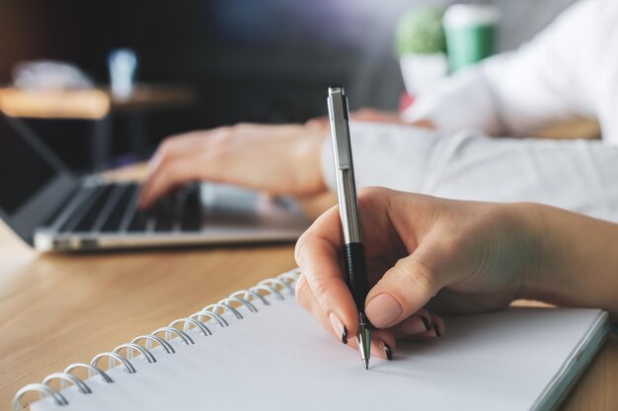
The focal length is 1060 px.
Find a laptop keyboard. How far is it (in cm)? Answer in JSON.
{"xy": [130, 217], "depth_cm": 84.3}
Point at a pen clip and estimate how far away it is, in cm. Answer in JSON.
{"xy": [340, 126], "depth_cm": 51.3}
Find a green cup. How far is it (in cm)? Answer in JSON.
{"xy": [470, 34], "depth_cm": 162.5}
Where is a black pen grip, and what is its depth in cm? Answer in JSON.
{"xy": [356, 273], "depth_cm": 51.5}
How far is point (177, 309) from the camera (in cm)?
63.0
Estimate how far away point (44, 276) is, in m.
0.71
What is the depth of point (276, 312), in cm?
57.4
